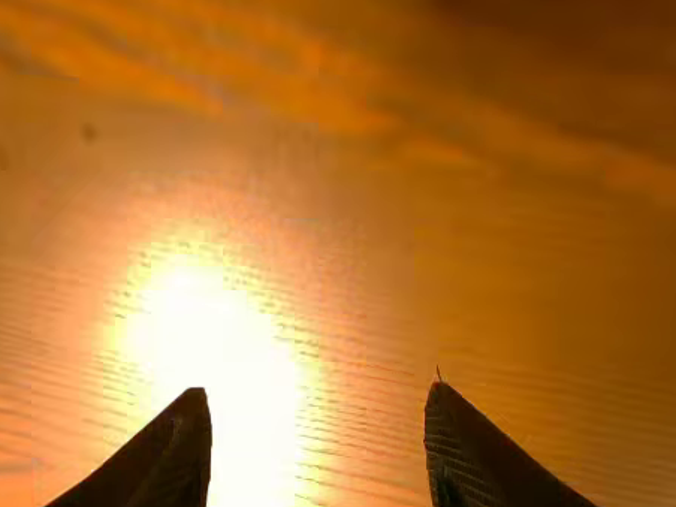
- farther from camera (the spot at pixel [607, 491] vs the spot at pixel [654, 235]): The spot at pixel [607, 491]
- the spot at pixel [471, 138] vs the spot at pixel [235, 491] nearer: The spot at pixel [471, 138]
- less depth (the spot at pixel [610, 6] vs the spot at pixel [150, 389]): The spot at pixel [610, 6]
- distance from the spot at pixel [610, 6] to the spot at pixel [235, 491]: 25.9 cm
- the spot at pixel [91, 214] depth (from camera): 19.6 cm
